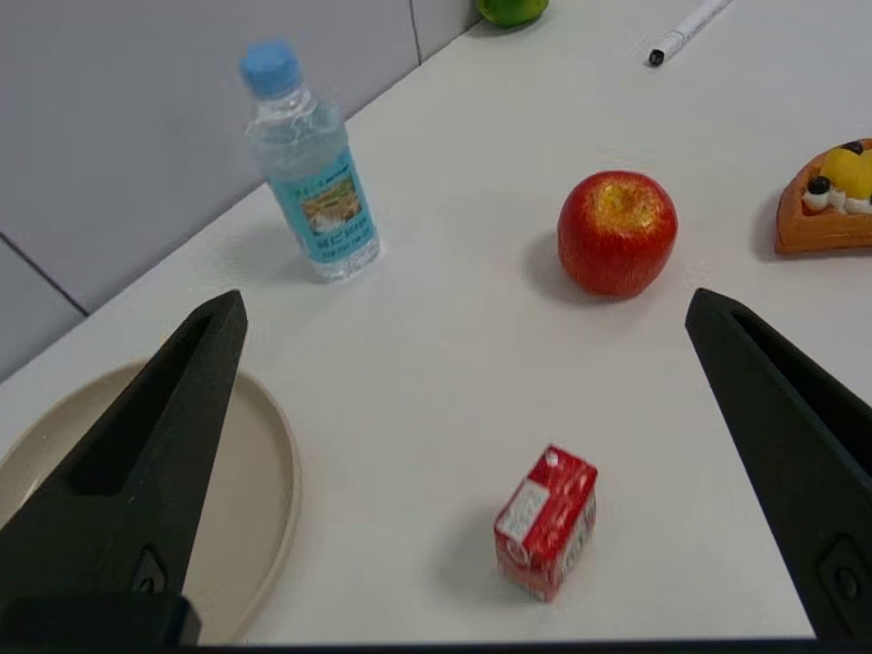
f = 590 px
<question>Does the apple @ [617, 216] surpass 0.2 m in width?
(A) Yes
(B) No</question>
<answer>B</answer>
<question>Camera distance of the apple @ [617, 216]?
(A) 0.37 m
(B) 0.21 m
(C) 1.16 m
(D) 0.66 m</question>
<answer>A</answer>
